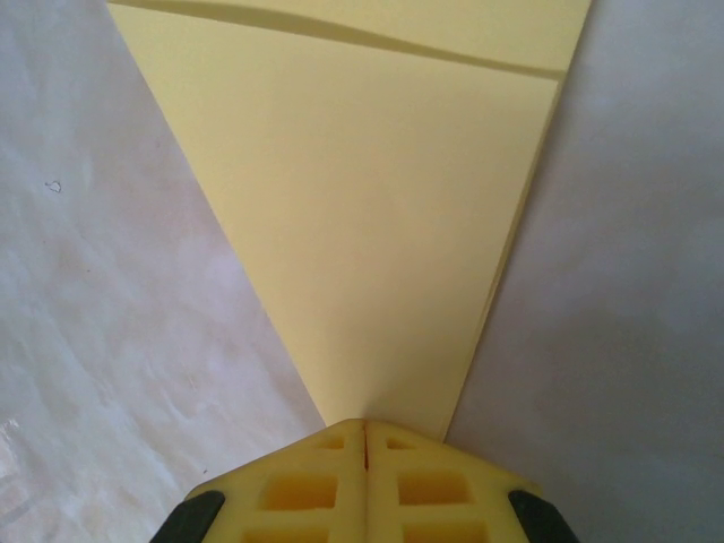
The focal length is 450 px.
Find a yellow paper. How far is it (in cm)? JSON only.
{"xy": [363, 172], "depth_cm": 8.0}
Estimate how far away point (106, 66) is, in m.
0.111
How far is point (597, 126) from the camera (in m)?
0.065
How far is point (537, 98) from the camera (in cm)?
6.5
